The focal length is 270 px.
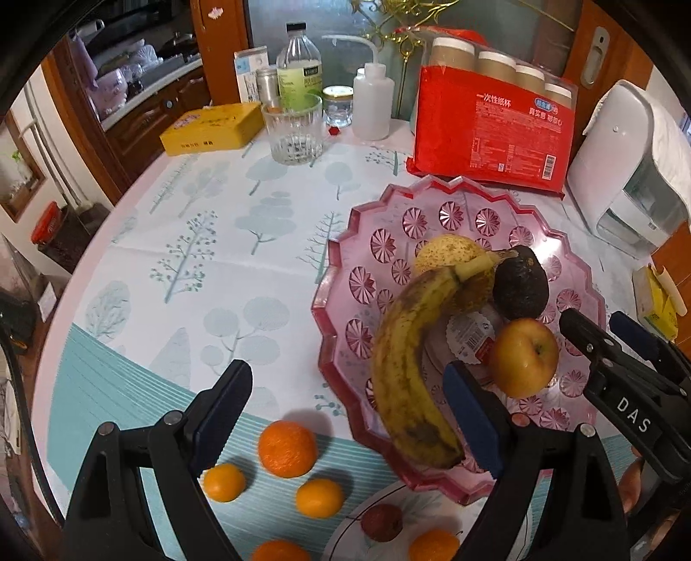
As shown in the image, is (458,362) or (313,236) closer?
(458,362)

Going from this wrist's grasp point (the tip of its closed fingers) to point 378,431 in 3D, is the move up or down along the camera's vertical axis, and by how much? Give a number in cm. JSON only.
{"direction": "down", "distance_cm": 4.3}

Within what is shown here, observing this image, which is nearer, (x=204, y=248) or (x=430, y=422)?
(x=430, y=422)

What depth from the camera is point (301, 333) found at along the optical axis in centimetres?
22.8

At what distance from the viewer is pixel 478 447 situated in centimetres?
7.1

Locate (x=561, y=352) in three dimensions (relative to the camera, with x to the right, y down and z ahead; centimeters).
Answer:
(20.8, 5.8, 18.6)

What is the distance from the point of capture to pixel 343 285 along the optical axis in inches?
7.31

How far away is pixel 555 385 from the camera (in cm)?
17.1

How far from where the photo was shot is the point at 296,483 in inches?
6.64

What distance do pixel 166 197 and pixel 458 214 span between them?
39.6 cm

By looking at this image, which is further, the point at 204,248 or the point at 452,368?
the point at 204,248

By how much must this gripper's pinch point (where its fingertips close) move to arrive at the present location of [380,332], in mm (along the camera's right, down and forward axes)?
(24, -9, 40)

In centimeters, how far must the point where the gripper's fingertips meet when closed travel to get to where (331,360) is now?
2.0

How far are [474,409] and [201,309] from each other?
246 millimetres

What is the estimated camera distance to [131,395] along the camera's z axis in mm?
190

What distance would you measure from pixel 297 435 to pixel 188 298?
17.7 cm

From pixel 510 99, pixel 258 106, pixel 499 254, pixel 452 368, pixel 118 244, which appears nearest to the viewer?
pixel 452 368

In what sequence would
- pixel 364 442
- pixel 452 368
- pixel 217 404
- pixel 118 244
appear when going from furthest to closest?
pixel 118 244, pixel 364 442, pixel 452 368, pixel 217 404

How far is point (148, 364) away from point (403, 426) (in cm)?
24.1

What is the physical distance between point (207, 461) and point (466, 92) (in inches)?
14.99

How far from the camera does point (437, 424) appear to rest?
0.118 m

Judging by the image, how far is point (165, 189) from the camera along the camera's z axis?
1.071 feet

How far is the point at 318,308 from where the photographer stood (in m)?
0.163

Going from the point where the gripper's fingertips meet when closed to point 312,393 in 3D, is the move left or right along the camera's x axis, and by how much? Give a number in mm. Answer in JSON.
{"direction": "left", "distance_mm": 25}

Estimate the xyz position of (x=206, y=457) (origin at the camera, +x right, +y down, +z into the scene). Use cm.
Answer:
(-4.3, 5.2, 6.4)

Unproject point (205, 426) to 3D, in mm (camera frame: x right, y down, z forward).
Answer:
(-43, 42, 68)

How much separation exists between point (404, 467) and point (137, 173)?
143.0 cm
